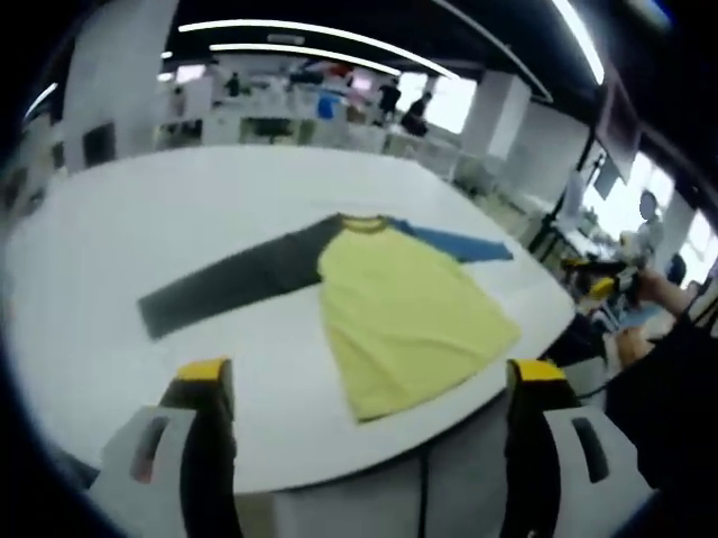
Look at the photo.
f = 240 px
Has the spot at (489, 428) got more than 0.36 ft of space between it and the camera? Yes.
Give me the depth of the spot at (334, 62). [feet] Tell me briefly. The spot at (334, 62) sits about 13.1 ft away.
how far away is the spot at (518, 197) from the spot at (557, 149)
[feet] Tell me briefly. Straight line: 4.6 ft.
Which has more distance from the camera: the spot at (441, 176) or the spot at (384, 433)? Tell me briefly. That would be the spot at (441, 176).
